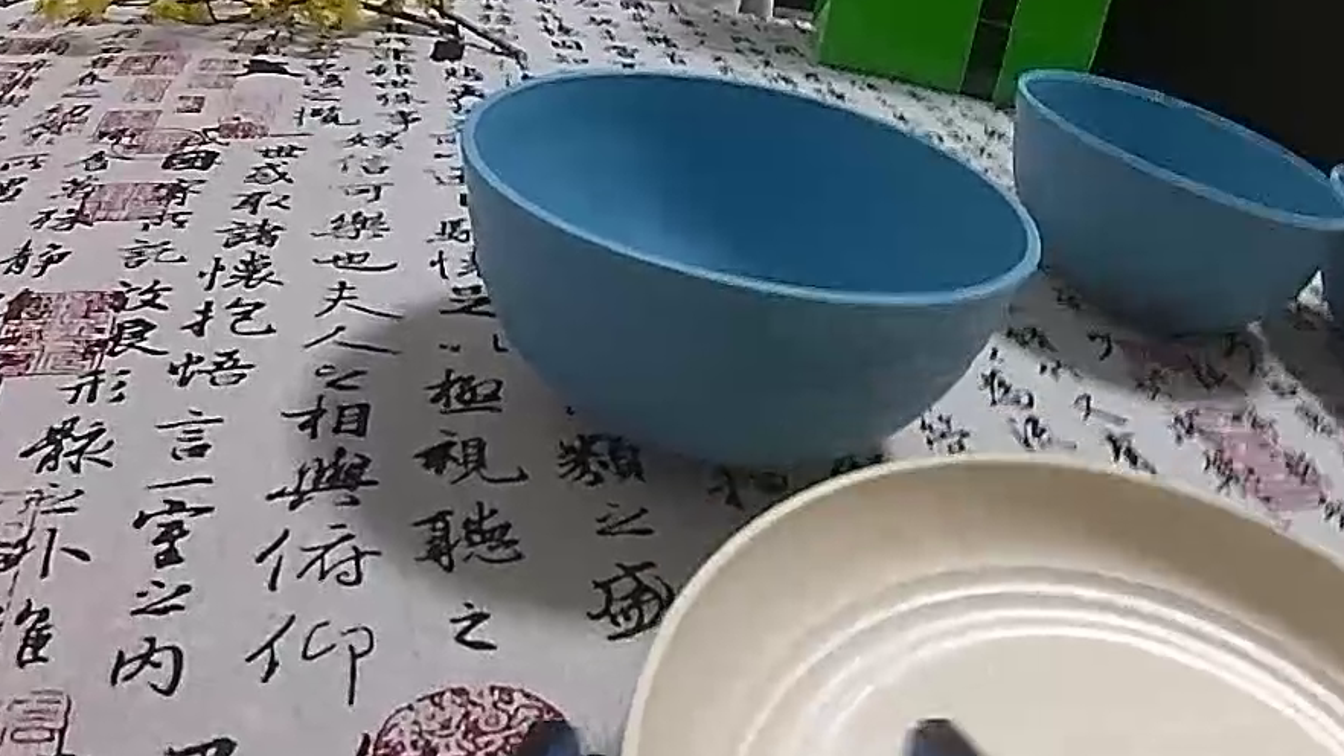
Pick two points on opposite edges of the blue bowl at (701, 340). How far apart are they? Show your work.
Physical span ≈ 12.6 cm
Edge pixels: (468, 190), (982, 348)
Apparent span = √((982 - 468)² + (348 - 190)²) = 538 px
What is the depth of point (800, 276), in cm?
36.4
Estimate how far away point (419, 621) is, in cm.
23.6
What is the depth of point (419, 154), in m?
0.445
